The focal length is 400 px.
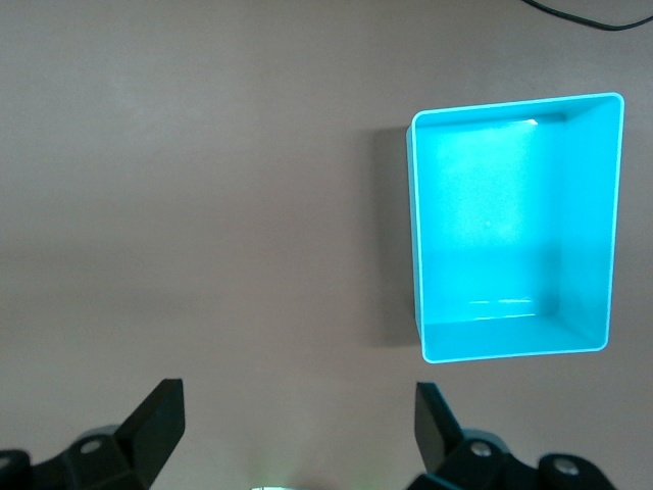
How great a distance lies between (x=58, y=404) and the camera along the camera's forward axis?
2.202ft

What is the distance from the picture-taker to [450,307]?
612 millimetres

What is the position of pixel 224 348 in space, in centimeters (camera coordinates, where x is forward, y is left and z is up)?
(63.8, 16.8, -16.5)

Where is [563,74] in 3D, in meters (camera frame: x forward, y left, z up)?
(0.532, -0.319, 0.235)

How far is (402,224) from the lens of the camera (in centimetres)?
58.5

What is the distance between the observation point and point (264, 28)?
53.0cm

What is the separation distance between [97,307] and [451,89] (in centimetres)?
63.1

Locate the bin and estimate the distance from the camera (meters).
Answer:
(509, 214), 0.577 meters

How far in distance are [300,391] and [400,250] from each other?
11.25 inches

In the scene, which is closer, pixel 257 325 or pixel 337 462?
pixel 257 325

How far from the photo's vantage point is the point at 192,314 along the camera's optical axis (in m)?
0.626

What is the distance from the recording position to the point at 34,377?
2.166 ft

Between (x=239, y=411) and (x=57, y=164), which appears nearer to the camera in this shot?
(x=57, y=164)

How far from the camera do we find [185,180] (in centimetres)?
57.9

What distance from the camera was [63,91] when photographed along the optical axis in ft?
1.823

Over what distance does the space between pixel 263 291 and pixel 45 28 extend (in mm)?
475

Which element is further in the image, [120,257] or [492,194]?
[120,257]

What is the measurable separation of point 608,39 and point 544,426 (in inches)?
23.24
